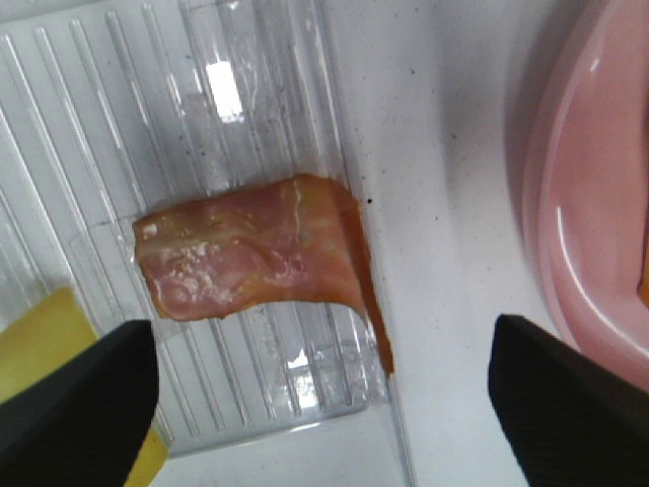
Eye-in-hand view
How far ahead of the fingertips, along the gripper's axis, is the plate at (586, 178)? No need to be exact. Close to 0.07 meters.
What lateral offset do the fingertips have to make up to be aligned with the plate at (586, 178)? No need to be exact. About 0.10 meters to the right, I think.
